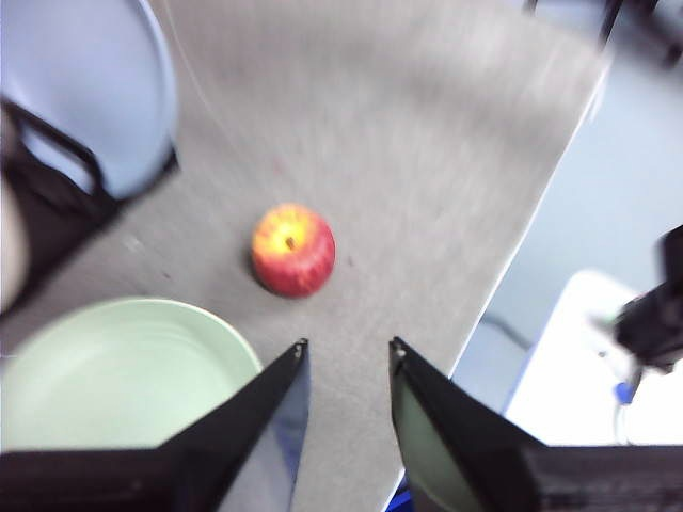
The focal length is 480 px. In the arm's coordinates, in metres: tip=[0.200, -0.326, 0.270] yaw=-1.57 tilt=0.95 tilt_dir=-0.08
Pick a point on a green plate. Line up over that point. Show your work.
Green plate: pixel (118, 373)
Spot straight below the gripper: (309, 494)
Offset right in the picture ~ -0.149 m
Offset up in the picture ~ 0.081 m
Picture right, in the arm's axes = (cos(yaw), sin(yaw)) = (cos(-1.57), sin(-1.57)) = (0.001, -1.000)
Picture up, in the arm's axes = (-sin(yaw), cos(yaw)) = (1.000, 0.001)
Move = offset right * picture right + offset up * picture up = -0.149 * (0.001, -1.000) + 0.081 * (1.000, 0.001) = (0.081, 0.149) m
Goal = tip + move = (0.200, -0.326) + (0.081, 0.149) = (0.281, -0.177) m
Distance to move = sqrt(0.081**2 + 0.149**2) = 0.170 m
Lined up before the move (within 0.02 m)? 0.170 >= 0.02, so no
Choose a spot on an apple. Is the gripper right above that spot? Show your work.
Apple: pixel (292, 249)
Spot straight below the gripper: (309, 494)
Offset right in the picture ~ -0.023 m
Offset up in the picture ~ 0.165 m
Picture right, in the arm's axes = (cos(yaw), sin(yaw)) = (cos(-1.57), sin(-1.57)) = (0.001, -1.000)
Picture up, in the arm's axes = (-sin(yaw), cos(yaw)) = (1.000, 0.001)
Move = offset right * picture right + offset up * picture up = -0.023 * (0.001, -1.000) + 0.165 * (1.000, 0.001) = (0.165, 0.023) m
Goal = tip + move = (0.200, -0.326) + (0.165, 0.023) = (0.365, -0.303) m
Distance to move = sqrt(0.165**2 + 0.023**2) = 0.167 m
Lined up (within 0.02 m)? 0.167 >= 0.02, so no
